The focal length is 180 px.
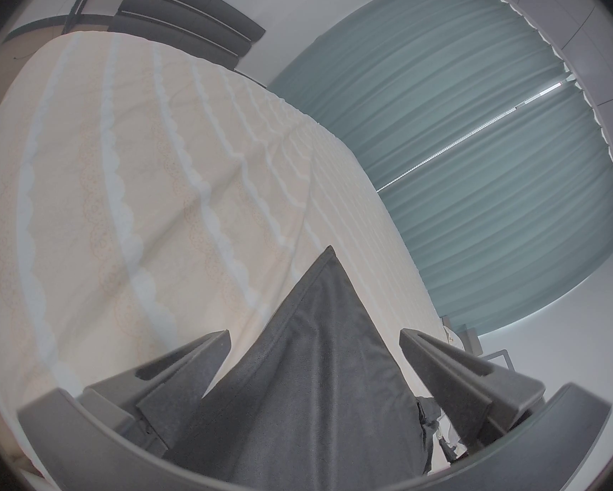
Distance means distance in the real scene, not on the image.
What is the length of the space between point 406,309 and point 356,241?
295 millimetres

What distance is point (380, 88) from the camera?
4.115 feet

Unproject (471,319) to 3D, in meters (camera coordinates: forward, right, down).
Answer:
(1.352, 1.629, 0.741)

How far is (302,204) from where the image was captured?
292mm

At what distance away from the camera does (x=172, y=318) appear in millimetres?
106

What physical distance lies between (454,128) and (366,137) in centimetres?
75.8

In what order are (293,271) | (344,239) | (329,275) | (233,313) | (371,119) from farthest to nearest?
1. (371,119)
2. (344,239)
3. (329,275)
4. (293,271)
5. (233,313)

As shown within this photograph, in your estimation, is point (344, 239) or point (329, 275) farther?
point (344, 239)

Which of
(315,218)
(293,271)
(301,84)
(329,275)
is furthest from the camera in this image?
(301,84)

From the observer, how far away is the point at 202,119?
204 mm

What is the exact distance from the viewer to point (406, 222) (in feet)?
4.668

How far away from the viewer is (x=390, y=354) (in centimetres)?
29.2

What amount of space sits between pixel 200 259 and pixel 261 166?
0.179m

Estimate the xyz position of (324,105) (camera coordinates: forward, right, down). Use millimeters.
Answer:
(1573, 168, -1411)

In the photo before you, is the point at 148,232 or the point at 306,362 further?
the point at 306,362

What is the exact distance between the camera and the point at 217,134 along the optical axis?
0.704 feet

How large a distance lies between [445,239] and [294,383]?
1652 mm

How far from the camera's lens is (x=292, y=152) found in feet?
1.202

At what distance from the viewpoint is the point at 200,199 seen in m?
0.156

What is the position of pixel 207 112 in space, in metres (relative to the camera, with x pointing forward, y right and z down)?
(0.216, -0.148, -0.195)

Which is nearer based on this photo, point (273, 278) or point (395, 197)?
point (273, 278)

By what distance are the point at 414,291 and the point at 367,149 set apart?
128.8cm

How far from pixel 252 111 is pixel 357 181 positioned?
0.560 m
